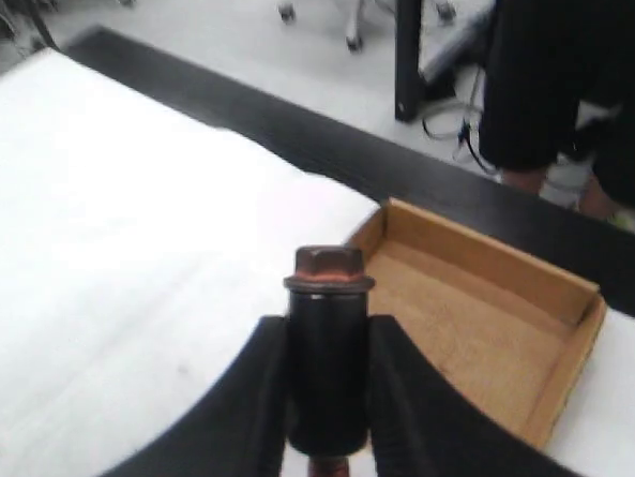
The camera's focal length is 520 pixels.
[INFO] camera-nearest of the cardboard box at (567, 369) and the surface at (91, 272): the cardboard box at (567, 369)
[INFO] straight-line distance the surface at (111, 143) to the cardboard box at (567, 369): 45 cm
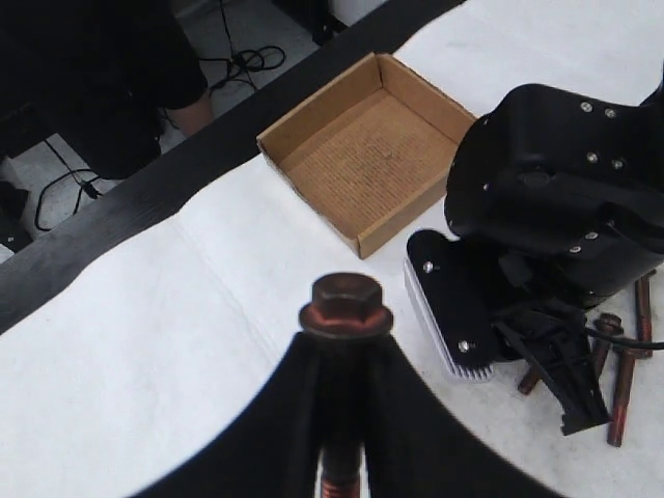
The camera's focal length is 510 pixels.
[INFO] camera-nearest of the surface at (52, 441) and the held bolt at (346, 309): the held bolt at (346, 309)
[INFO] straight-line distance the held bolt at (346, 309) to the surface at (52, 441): 41 cm
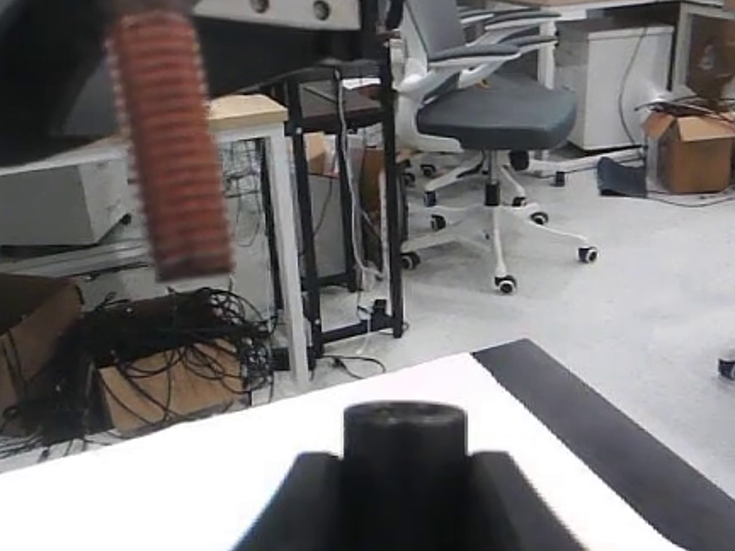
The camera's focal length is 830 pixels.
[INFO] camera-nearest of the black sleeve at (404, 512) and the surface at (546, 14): the black sleeve at (404, 512)
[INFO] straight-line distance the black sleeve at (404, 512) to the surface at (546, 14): 326 cm
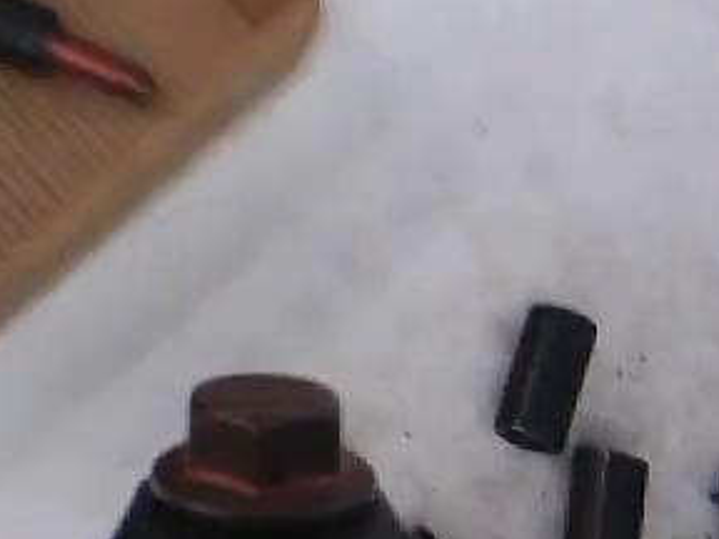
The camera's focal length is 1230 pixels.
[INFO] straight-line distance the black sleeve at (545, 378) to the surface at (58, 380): 12 cm
